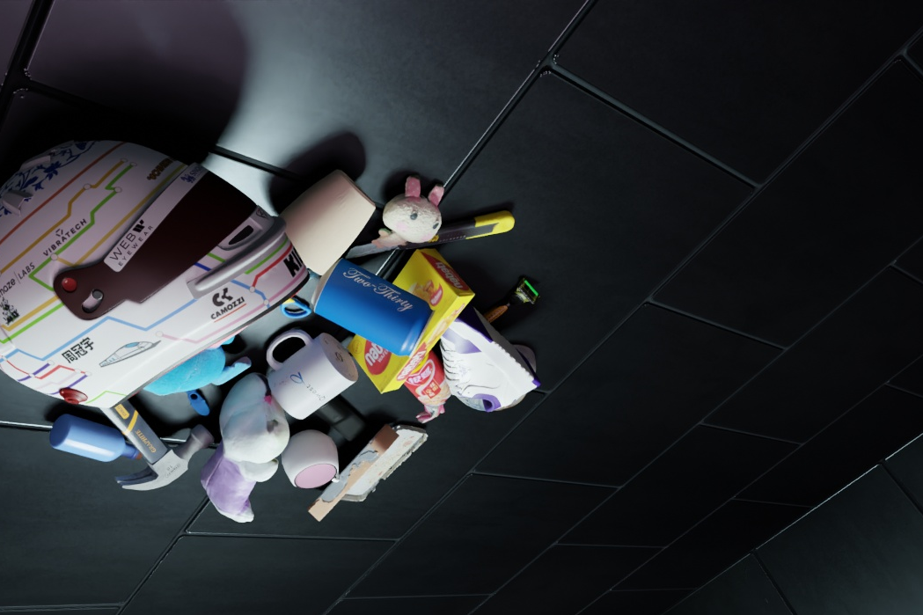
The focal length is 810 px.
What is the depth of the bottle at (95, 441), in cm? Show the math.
Endpoints: (50, 429), (141, 456)
True size ≈ 13.2 cm
Size in the image = √((141 - 50)² + (456 - 429)²) = 95 px
Depth = focal length · true size / size in the image = 810 · 13.2 / 95 = 112.5 cm
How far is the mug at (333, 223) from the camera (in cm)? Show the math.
Endpoints: (301, 260), (367, 195)
True size ≈ 10.9 cm
Size in the image = √((367 - 301)² + (260 - 195)²) = 93 px
Depth = focal length · true size / size in the image = 810 · 10.9 / 93 = 94.9 cm
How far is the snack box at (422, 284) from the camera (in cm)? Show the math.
Endpoints: (449, 263), (364, 373)
True size ≈ 19.2 cm
Size in the image = √((449 - 364)² + (373 - 263)²) = 139 px
Depth = focal length · true size / size in the image = 810 · 19.2 / 139 = 111.9 cm
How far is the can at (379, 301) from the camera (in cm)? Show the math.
Endpoints: (320, 280), (422, 332)
True size ≈ 14.7 cm
Size in the image = √((422 - 320)² + (332 - 280)²) = 114 px
Depth = focal length · true size / size in the image = 810 · 14.7 / 114 = 104.4 cm
